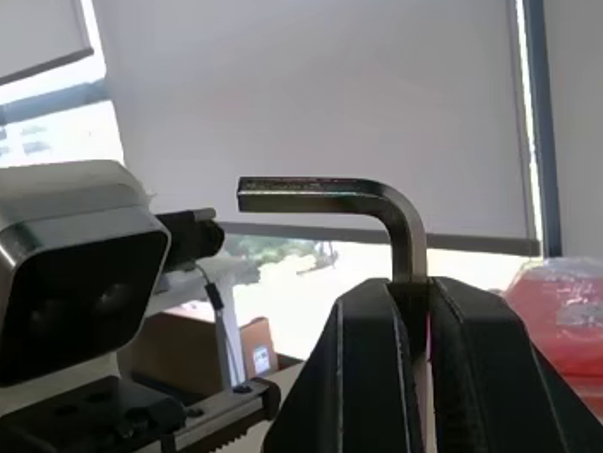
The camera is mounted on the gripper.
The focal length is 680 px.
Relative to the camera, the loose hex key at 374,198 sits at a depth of ten centimetres.
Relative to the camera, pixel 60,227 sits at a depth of fourteen centimetres.
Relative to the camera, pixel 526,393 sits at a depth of seven centimetres.
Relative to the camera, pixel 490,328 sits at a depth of eight centimetres.
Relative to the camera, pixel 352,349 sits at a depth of seven centimetres.
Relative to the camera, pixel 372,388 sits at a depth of seven centimetres.
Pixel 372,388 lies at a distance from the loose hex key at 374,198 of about four centimetres.
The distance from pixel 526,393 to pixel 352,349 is two centimetres.
